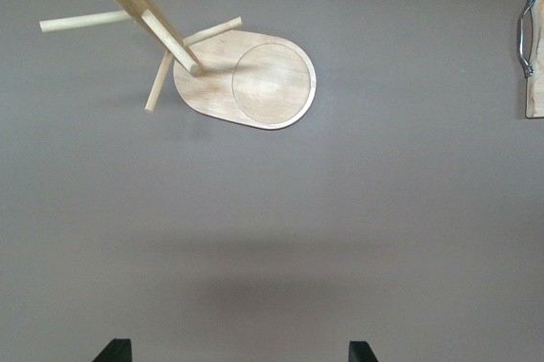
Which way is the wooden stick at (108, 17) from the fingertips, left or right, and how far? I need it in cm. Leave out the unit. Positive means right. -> -13.3
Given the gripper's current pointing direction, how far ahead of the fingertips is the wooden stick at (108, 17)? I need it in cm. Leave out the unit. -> 18.8
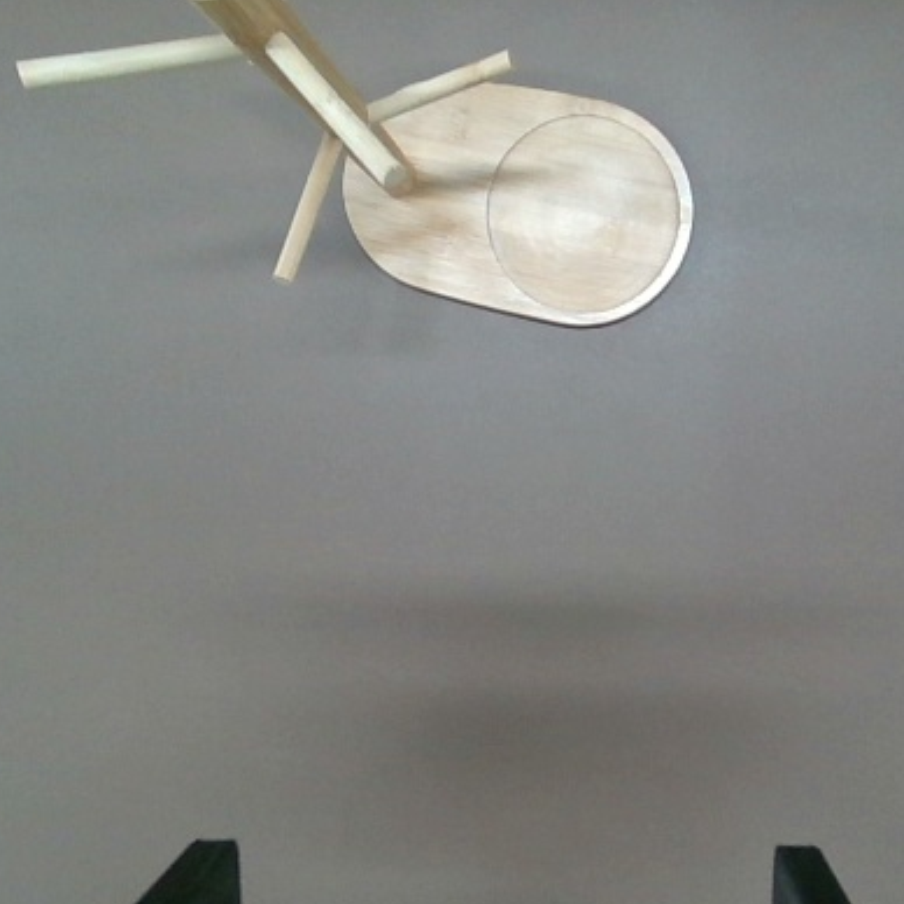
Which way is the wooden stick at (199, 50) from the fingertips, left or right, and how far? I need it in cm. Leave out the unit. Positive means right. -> -12.8
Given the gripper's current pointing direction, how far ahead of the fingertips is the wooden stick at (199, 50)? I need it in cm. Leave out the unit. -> 19.2
